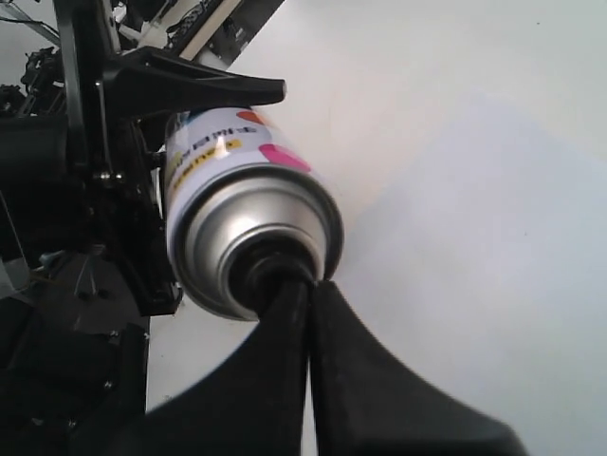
i need the depth for the spot at <388, 373>
74 millimeters.
Relative to the spot at <536, 154>, how far back does the spot at <346, 164> sit?
145 millimeters.
Which is farther out, the spot at <397, 392> or the silver dome?
The silver dome.
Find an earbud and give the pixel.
No earbud in this image.
